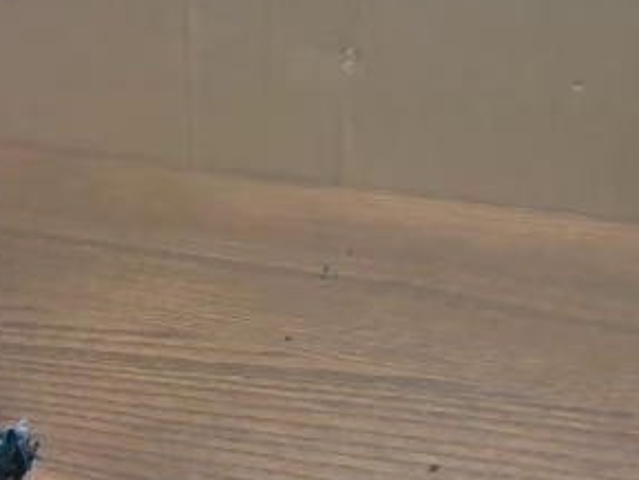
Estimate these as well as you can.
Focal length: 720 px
Does the spot at <321, 142> fall at a range of less than 100 centimetres from the camera?
Yes
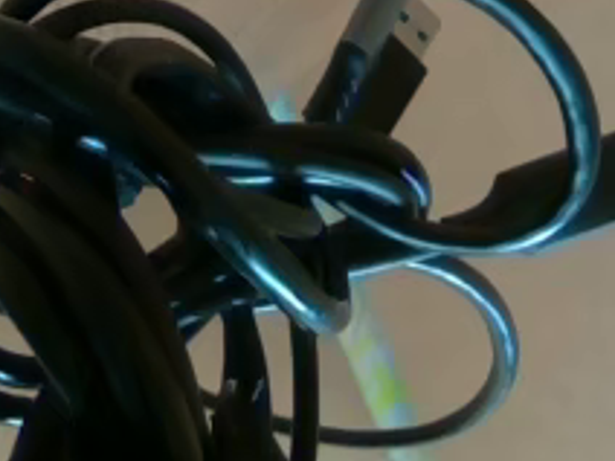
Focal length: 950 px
Does the spot at <393, 453> fall at a range of less than 200 centimetres from the camera?
Yes
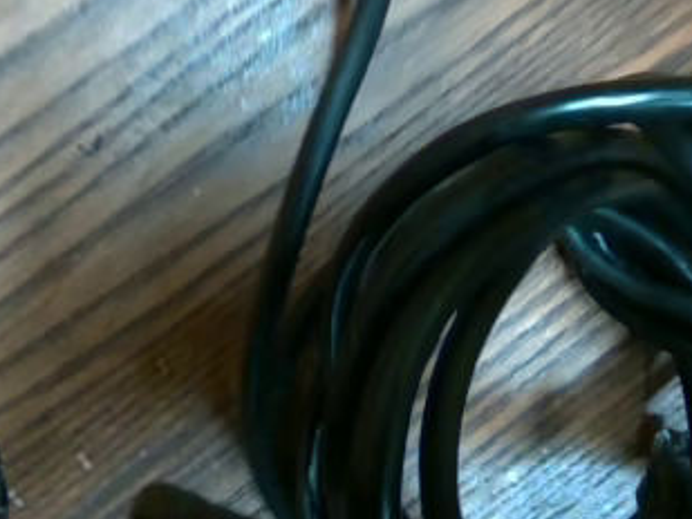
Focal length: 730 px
Does the spot at <254, 421> fall at a range of less than 7 centimetres from the camera?
No
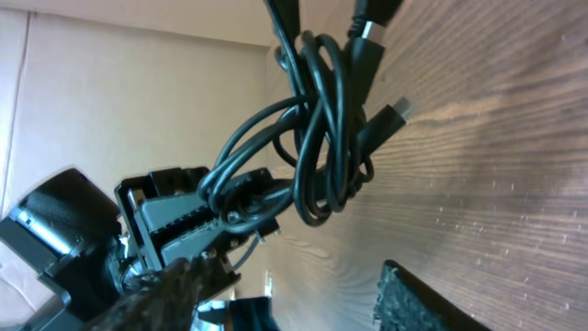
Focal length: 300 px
Does the spot at <345, 298> fall at a range of less than 80 centimetres from the camera?
Yes
